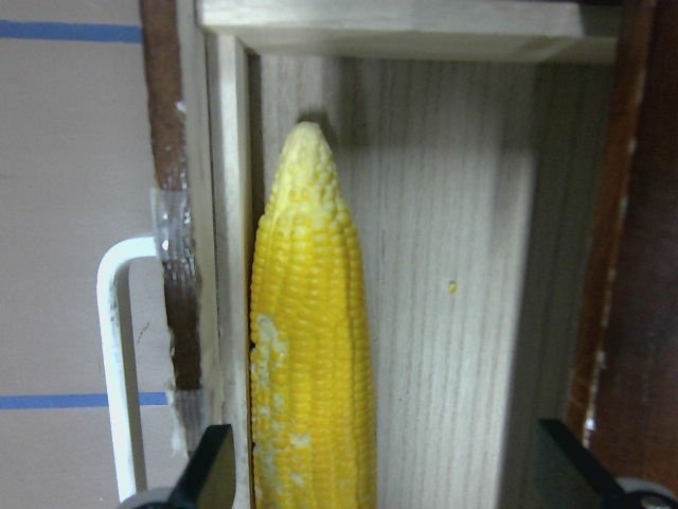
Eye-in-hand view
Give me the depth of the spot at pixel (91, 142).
Roughly 33.2 centimeters from the viewpoint.

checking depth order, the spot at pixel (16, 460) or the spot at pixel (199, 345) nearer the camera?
Looks like the spot at pixel (199, 345).

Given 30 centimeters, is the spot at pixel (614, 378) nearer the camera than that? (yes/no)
Yes.

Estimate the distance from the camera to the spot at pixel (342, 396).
I'd say 20.5 centimeters.

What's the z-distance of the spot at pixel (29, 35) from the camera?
Around 31.4 centimeters.

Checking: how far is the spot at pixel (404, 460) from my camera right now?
That's 27.0 centimeters.

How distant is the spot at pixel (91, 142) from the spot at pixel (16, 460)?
About 24.7 centimeters, straight-line.

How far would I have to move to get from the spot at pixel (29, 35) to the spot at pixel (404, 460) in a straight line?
Just about 34.9 centimeters.

